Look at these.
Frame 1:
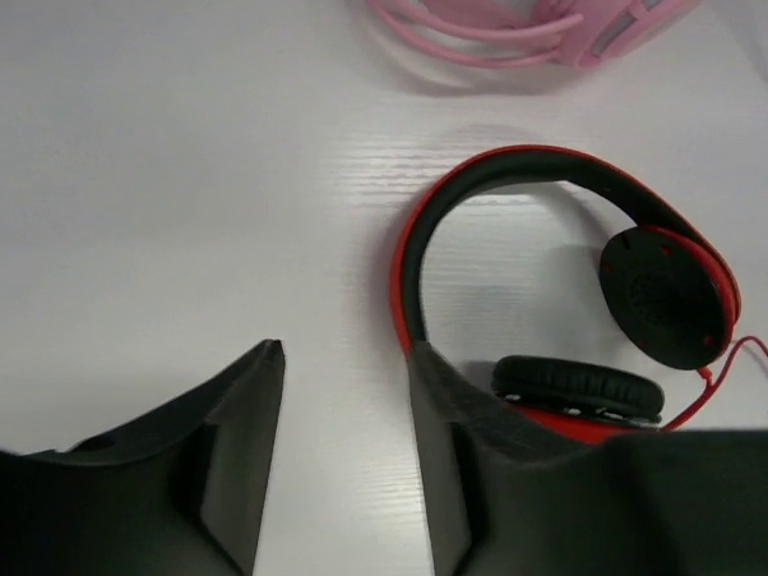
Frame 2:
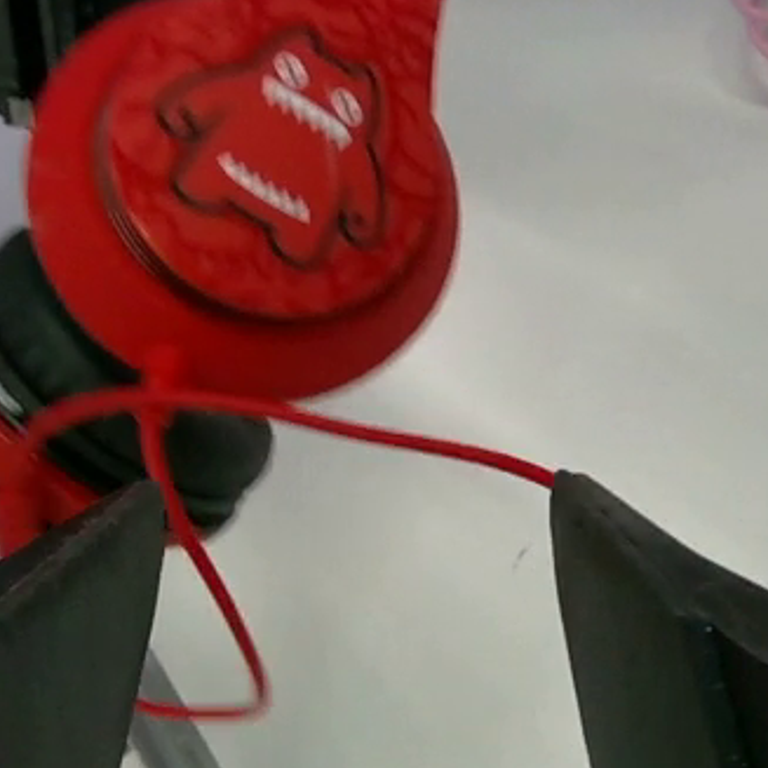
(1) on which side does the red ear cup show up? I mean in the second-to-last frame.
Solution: right
